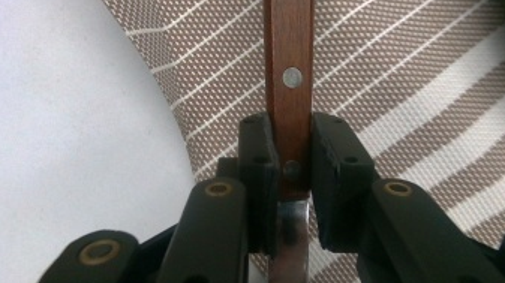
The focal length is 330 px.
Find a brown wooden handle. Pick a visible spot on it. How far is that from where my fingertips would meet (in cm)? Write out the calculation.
Where the fingertips would meet: pixel (282, 158), depth ≈ 10.8 cm
Brown wooden handle: pixel (295, 89), depth ≈ 9.4 cm
Ahead = object depth - fingertip depth = 9.4 - 10.8 = -1.4 cm
Right of the fingertips ≈ 0.3 cm
Down from the fingertips ≈ -2.0 cm
Total distance = √(ahead² + right² + down²) = √((-1.4)² + 0.3² + (-2.0)²) = 2.5 cm
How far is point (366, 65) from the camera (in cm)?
12.1
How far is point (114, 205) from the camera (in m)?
0.123
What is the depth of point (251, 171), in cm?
7.9
